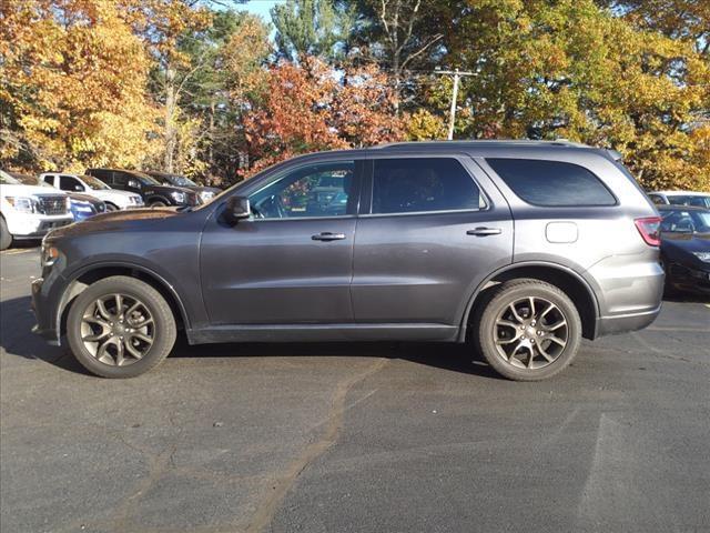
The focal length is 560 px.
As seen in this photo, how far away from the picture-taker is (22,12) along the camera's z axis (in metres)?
14.0

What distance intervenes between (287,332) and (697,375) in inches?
130

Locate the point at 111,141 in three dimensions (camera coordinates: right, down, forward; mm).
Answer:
(-7748, -3971, 17922)

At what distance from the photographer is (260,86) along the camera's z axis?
28.2m

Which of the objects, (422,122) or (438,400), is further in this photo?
(422,122)

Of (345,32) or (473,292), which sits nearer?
(473,292)

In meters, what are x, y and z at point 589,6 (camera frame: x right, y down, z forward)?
(9.20, -10.20, 22.08)

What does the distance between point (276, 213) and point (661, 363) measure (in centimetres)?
352

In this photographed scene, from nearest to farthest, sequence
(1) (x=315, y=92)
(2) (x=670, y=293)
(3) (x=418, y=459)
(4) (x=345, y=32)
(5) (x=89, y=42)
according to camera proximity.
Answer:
(3) (x=418, y=459)
(2) (x=670, y=293)
(5) (x=89, y=42)
(1) (x=315, y=92)
(4) (x=345, y=32)

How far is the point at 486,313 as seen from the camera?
4.24m

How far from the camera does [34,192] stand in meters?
11.4

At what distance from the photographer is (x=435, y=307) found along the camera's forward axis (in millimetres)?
4223

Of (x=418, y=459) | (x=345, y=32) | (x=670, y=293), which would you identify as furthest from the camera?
(x=345, y=32)

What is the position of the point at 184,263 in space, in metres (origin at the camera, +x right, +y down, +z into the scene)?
(-1.27, -0.02, 4.20)

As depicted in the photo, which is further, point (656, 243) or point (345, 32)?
point (345, 32)

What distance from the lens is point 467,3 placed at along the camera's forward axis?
24.4 m

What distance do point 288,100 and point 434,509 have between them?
19851 mm

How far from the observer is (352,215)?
4.23 m

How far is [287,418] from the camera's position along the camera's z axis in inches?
145

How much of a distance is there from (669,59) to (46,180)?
79.9 feet

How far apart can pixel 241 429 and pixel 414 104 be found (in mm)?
27178

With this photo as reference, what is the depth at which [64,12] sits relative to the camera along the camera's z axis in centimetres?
1584

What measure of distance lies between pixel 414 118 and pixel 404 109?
381 cm
